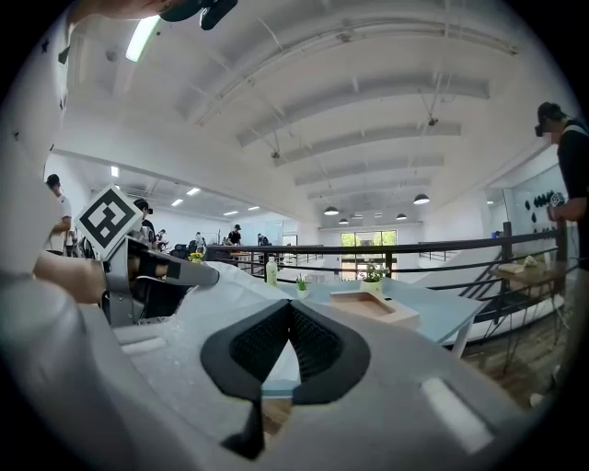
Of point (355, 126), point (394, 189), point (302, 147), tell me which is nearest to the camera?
point (355, 126)

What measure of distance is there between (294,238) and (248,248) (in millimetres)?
4258

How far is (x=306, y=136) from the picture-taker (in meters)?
3.223

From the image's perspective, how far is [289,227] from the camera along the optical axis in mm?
6270

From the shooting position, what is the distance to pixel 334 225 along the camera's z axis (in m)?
6.937

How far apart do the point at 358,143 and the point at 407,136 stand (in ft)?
4.343

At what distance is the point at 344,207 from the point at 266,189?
13.858ft

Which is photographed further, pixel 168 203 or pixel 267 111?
pixel 168 203

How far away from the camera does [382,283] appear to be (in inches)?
34.91

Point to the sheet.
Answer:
(222, 292)

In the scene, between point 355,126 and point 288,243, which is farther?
point 288,243

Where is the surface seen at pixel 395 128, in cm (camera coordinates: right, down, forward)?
(260.4, -266.8, 255.0)

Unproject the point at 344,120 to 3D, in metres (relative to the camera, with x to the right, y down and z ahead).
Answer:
(1.201, -2.621, 2.585)

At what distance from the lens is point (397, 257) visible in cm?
654.2

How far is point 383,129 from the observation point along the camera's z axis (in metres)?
2.673

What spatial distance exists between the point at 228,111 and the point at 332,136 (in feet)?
8.490

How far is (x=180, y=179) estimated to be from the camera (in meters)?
2.229

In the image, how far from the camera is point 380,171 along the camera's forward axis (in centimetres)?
440.0
